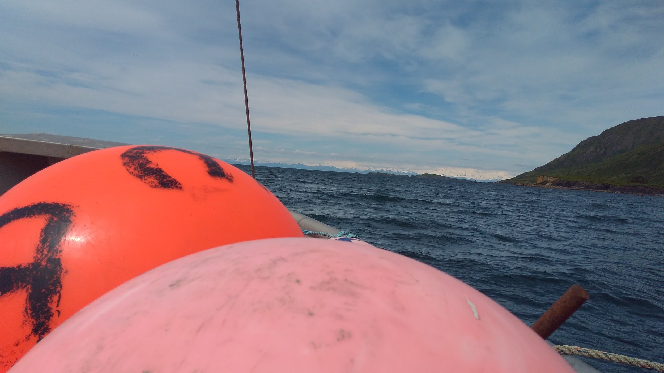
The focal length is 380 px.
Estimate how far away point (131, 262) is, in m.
0.504
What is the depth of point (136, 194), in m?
0.552
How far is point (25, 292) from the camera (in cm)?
47.8
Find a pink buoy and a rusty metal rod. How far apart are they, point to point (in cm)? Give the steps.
Pink buoy: pixel (293, 318), depth ≈ 28.9 cm
Rusty metal rod: pixel (560, 311), depth ≈ 49.4 cm
Gap across the image ≈ 33.1 cm
Depth gap = 49.4 - 28.9 = 20.5 cm
Total distance = √(gap across the image² + depth gap²) = √(33.1² + 20.5²) = 38.9 cm
